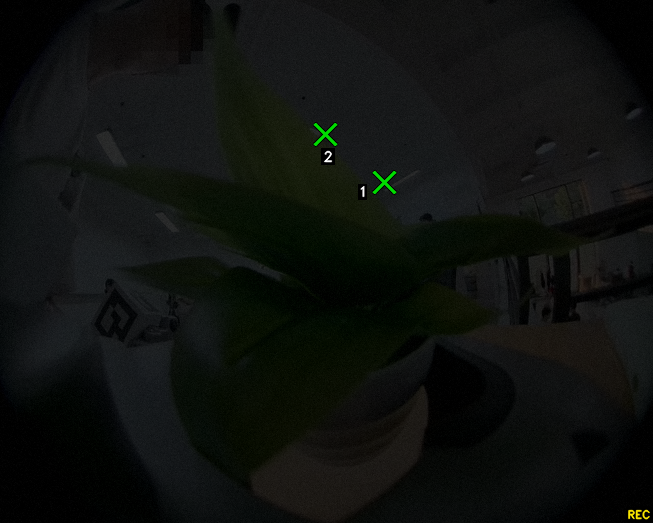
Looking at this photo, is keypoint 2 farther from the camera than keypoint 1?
no
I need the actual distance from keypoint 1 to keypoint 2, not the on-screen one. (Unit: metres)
2.92
